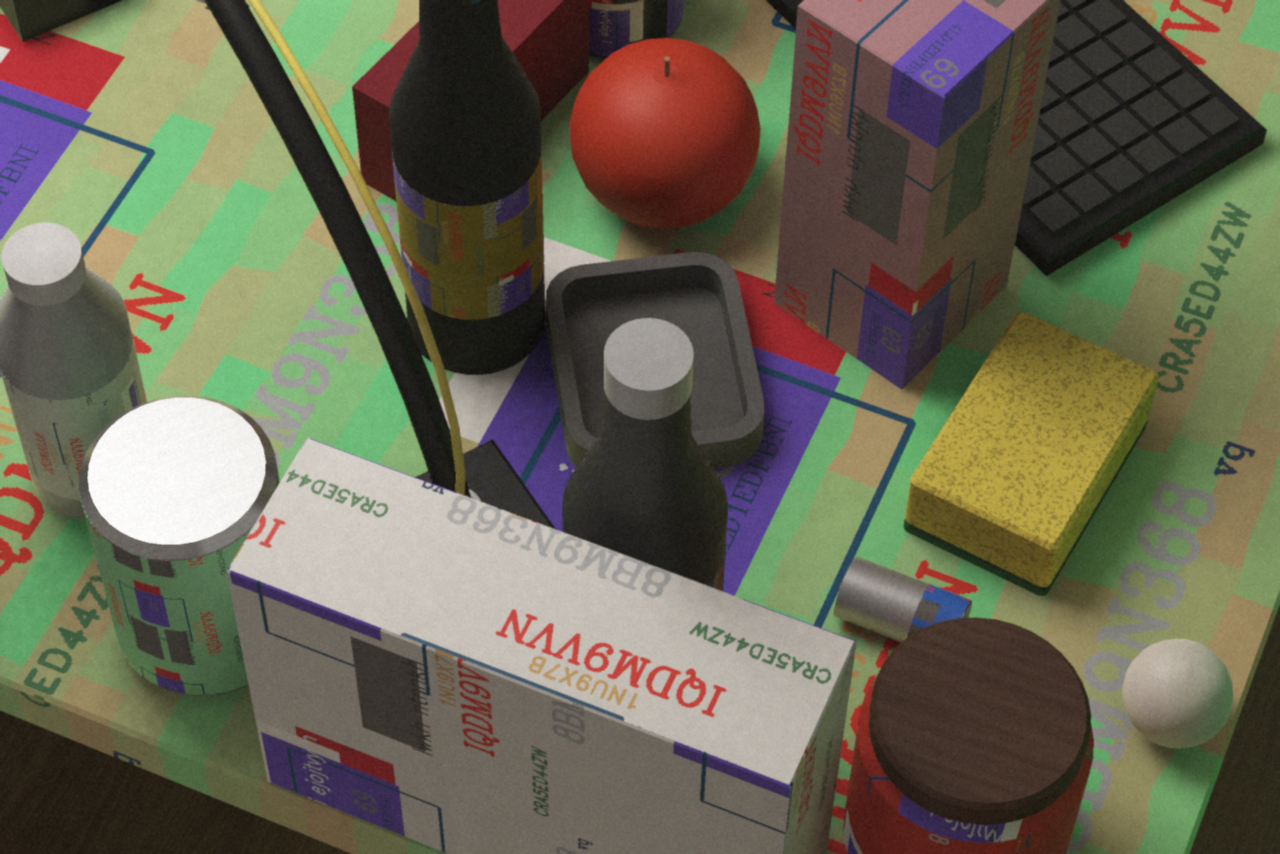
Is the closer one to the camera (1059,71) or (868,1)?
(868,1)

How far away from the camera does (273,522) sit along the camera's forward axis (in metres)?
1.03

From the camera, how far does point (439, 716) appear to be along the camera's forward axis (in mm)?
1040

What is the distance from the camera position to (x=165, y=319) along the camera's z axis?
127.5cm

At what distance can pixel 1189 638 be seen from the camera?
1.19m

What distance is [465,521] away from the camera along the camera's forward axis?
40.61 inches

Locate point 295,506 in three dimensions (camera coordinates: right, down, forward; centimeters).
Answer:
(-12.1, 2.8, 103.4)

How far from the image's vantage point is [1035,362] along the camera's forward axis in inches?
48.04

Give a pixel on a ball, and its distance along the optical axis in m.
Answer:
(1178, 693), 1.129 m

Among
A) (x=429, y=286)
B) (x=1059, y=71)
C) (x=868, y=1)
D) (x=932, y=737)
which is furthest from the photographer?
(x=1059, y=71)

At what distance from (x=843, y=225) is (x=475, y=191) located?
156 mm

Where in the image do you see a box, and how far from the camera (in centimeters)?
[524, 679], 99.6 centimeters

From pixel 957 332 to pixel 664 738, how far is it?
0.35 m

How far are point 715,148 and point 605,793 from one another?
33.5 cm

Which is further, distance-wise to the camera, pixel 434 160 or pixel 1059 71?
pixel 1059 71

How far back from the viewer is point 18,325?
3.694 feet

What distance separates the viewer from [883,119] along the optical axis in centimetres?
113.8

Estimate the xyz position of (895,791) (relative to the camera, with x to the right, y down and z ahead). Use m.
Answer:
(0.092, 0.131, 1.053)

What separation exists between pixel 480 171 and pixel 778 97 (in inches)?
9.61
